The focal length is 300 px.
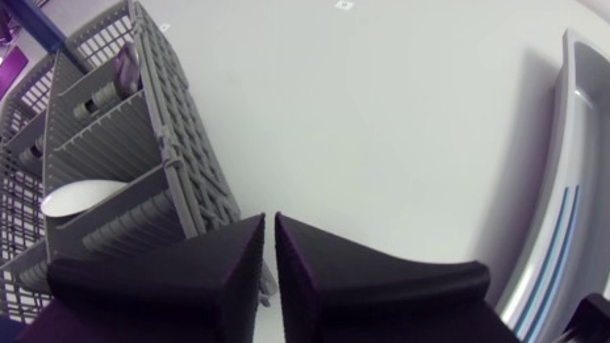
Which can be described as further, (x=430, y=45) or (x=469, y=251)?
(x=430, y=45)

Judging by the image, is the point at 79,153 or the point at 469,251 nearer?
the point at 79,153

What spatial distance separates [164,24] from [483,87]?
1.264 ft

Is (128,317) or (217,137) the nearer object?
(128,317)

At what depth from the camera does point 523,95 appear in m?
0.221

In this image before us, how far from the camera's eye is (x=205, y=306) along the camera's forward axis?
1.57 inches

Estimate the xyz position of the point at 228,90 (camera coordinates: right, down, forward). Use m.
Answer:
(-0.072, -0.076, 0.266)

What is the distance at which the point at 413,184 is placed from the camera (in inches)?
8.20

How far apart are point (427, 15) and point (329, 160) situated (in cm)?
20.4

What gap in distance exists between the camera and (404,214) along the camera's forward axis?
200mm

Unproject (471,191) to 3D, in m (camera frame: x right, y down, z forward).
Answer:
(0.124, 0.017, 0.199)

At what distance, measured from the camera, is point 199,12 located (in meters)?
0.330

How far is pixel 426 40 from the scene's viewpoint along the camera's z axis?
260 millimetres

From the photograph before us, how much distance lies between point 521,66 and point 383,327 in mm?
311

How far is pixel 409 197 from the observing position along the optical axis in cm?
20.5

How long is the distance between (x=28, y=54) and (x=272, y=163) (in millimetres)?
675

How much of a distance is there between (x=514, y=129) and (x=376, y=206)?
5.66 inches

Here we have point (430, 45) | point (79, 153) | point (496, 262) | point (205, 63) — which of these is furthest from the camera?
point (205, 63)

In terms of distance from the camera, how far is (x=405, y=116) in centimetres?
23.1

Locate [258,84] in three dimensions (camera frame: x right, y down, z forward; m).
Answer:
(-0.042, -0.079, 0.263)

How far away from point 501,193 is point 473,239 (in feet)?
0.144

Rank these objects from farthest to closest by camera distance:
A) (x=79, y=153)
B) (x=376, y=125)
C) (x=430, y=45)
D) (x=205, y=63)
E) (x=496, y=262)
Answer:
(x=205, y=63) → (x=430, y=45) → (x=376, y=125) → (x=496, y=262) → (x=79, y=153)

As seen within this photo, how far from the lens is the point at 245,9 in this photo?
0.316 meters
